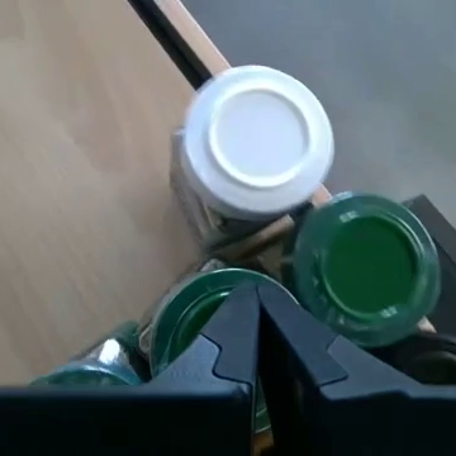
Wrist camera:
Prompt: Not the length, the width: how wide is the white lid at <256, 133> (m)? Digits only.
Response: 0.044

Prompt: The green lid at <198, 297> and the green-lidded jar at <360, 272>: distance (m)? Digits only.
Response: 0.047

